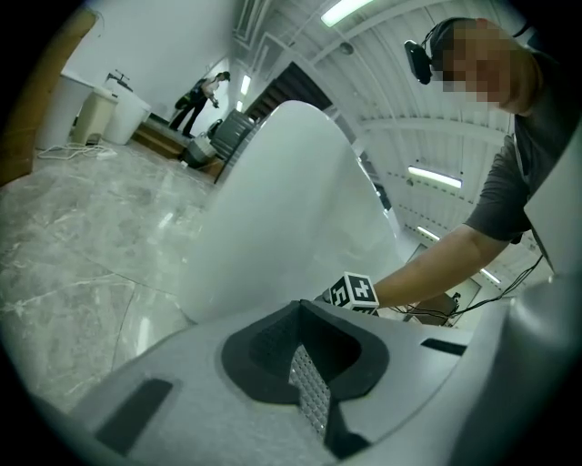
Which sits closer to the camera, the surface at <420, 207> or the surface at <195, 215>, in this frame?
The surface at <195, 215>.
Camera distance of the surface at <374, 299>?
8.1 inches.
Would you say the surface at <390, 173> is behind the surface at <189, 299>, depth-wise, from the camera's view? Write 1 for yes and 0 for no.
1
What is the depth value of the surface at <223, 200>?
8.9 inches.
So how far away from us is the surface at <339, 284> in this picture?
9.0 inches.
